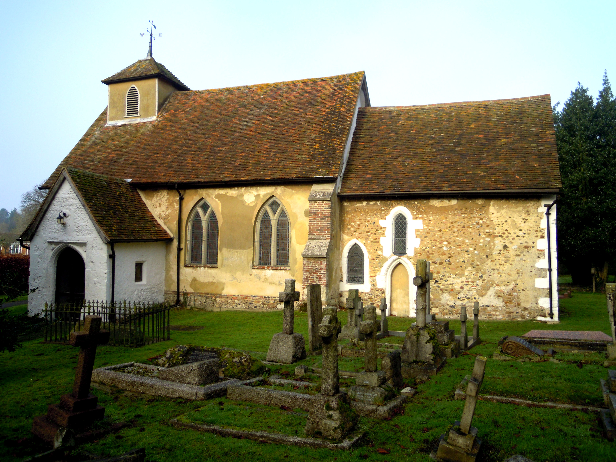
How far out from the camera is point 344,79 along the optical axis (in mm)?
20078

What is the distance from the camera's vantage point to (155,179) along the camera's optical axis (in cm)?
1803

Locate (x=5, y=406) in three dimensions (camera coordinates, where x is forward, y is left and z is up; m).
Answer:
(6.92, 4.86, -2.82)

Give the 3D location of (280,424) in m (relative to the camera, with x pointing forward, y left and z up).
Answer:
(6.05, 0.39, -2.72)

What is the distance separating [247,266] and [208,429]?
1150 cm

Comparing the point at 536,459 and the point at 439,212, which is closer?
the point at 536,459

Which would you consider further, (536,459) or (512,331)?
(512,331)

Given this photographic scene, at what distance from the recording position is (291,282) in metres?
10.4

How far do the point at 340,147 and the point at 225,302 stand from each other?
7.71 meters

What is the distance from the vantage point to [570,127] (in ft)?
87.0

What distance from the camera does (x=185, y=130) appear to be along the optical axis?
66.6 feet

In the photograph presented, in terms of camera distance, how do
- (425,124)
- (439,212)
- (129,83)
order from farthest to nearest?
(129,83) → (425,124) → (439,212)

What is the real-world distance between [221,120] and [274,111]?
100 inches

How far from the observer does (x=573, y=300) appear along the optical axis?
20.7 m

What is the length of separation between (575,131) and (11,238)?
64532mm

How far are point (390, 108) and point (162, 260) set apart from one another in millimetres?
12155

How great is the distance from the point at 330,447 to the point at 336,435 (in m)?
0.20

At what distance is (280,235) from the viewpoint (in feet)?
56.3

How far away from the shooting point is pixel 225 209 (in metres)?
17.7

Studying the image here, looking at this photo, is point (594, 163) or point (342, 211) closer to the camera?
point (342, 211)

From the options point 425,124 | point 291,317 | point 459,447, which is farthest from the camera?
point 425,124

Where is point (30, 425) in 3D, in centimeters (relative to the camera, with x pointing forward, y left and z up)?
(621, 400, -280)

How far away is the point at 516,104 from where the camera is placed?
18.0 metres
